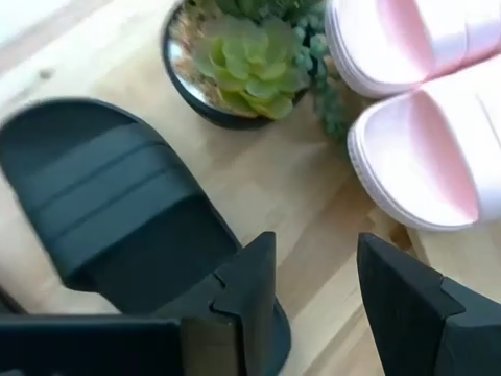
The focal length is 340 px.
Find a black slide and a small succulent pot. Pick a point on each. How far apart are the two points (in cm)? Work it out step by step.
Black slide: pixel (87, 153), depth: about 20.4 cm
Small succulent pot: pixel (221, 97), depth: about 19.7 cm
Gap in the image plane: about 8.9 cm
Depth gap = 20.4 - 19.7 = 0.7 cm
Total distance = sqrt(gap in the image plane^2 + depth gap^2) = sqrt(8.9^2 + 0.7^2) = 8.9 cm
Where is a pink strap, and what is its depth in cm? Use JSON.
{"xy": [447, 90], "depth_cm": 21.3}
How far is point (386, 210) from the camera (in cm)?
23.0
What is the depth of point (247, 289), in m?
0.068
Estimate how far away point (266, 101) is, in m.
0.203
